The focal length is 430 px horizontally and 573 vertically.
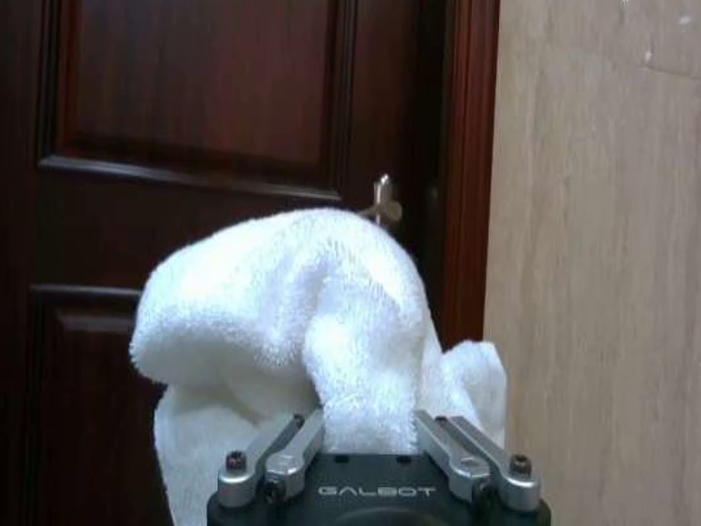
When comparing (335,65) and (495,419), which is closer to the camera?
(495,419)

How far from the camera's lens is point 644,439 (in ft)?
2.357

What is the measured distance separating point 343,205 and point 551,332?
362 millimetres

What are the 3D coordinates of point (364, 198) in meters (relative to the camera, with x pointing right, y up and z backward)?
(0.023, 0.079, -0.704)

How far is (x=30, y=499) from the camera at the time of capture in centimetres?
60.2

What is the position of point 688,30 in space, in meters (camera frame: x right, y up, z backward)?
(0.572, 0.295, -0.734)

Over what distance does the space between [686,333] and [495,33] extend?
0.510 meters

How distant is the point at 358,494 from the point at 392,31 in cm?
66.6

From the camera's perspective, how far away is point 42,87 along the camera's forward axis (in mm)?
595

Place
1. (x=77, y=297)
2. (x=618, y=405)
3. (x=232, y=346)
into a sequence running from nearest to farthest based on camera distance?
(x=232, y=346) → (x=77, y=297) → (x=618, y=405)

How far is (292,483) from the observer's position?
138 mm

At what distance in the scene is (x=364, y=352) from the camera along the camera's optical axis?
18.3 centimetres

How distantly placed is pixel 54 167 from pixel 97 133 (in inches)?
2.69

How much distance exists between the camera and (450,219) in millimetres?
619

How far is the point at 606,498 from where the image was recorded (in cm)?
70.2

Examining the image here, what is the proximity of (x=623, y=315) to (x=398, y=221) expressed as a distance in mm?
391

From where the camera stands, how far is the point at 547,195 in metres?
0.672

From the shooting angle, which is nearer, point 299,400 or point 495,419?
point 299,400

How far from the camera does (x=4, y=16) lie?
1.908 feet

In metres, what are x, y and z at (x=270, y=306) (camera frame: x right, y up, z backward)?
(-0.036, -0.015, -0.194)

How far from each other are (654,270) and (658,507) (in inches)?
11.84

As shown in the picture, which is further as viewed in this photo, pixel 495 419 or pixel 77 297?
pixel 77 297

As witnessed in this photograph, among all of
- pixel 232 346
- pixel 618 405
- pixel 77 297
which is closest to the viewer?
pixel 232 346
